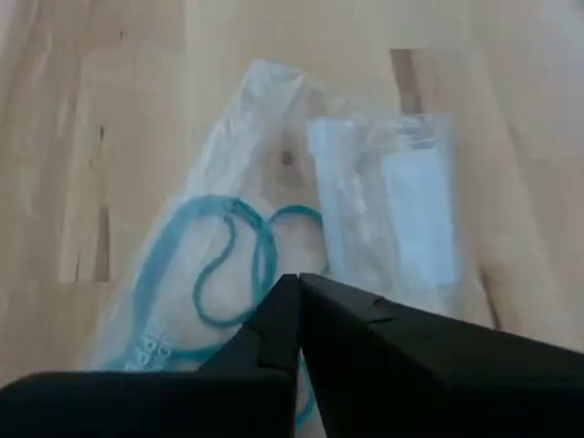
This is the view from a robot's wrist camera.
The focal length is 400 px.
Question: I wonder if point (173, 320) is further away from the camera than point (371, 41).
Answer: No

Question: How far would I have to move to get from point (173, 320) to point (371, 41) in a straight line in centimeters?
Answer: Approx. 14.5 centimetres

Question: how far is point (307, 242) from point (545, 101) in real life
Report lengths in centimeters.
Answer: Approx. 12.5 centimetres

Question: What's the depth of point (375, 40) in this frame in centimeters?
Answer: Approx. 17.9 centimetres

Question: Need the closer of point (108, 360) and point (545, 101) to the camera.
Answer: Point (108, 360)

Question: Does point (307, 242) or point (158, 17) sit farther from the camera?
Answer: Point (158, 17)

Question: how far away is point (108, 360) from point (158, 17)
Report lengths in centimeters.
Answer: Approx. 14.3 centimetres

